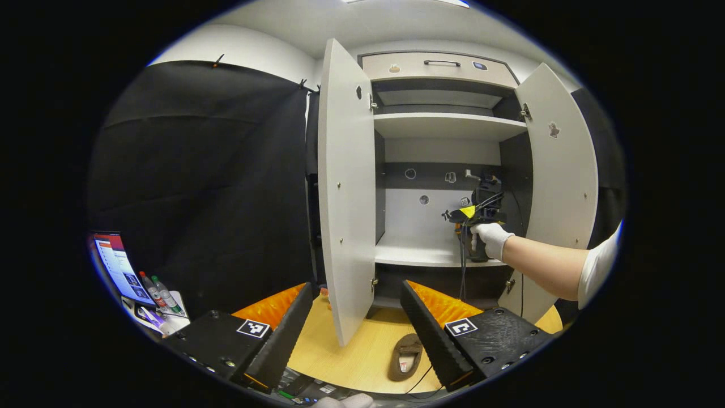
- which of the surface at x=245, y=149 and the surface at x=342, y=97 does the camera see from farther away
= surface at x=245, y=149
- The surface at x=388, y=198 closer than 100 centimetres to the lens?
= Yes.
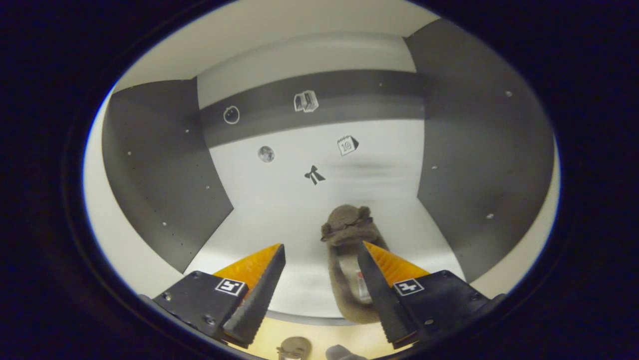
- The surface at x=372, y=237 closer than 30 centimetres to the lens?
= Yes.
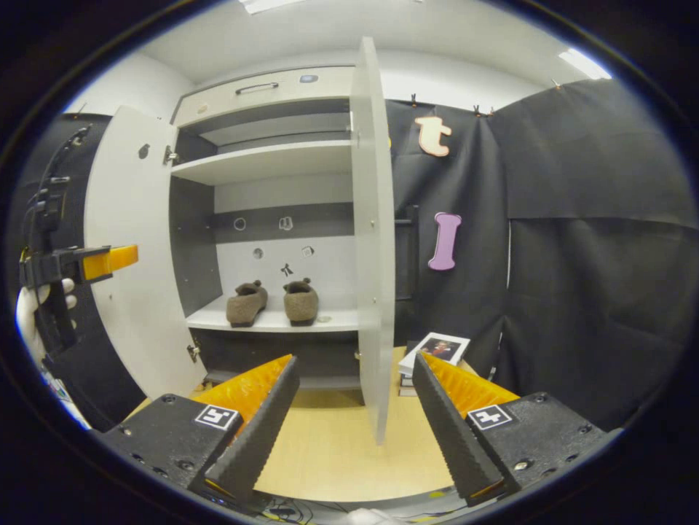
- The surface at x=550, y=232 closer than 49 centimetres to the lens?
= No.
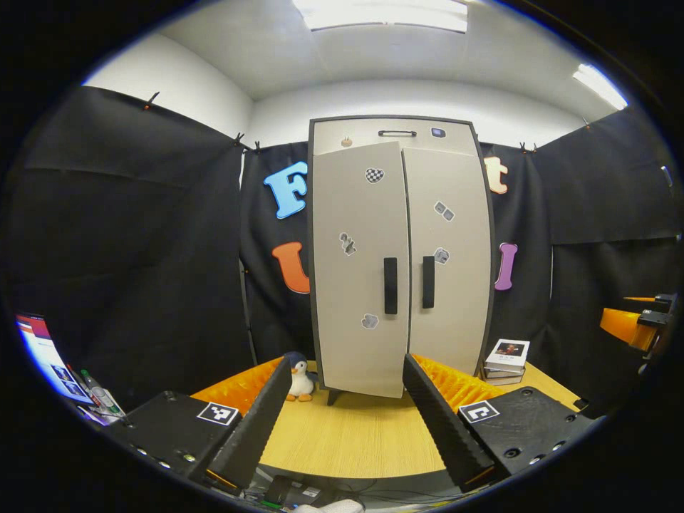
- The surface at x=281, y=301 closer than 90 centimetres to the lens?
= No.
